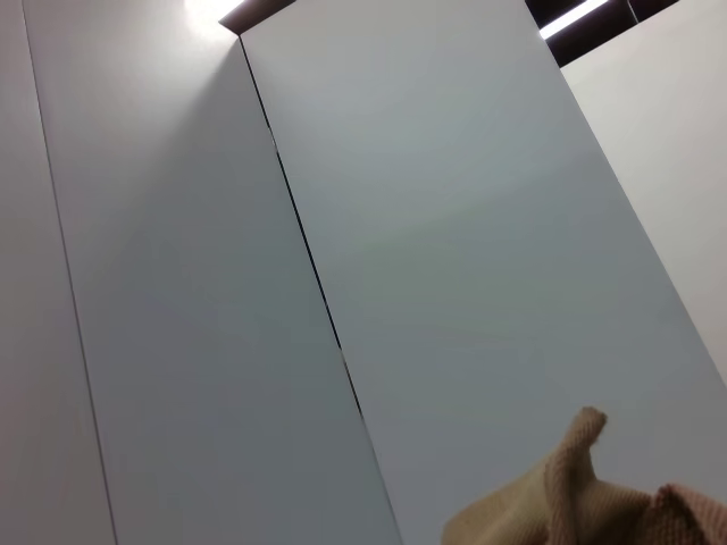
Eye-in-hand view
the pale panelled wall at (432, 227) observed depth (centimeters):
99.4
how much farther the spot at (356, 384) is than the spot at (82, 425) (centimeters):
40.4
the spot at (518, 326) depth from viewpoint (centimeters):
90.7
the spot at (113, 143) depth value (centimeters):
81.1
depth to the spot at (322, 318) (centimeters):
103.3
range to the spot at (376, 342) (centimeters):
100.5
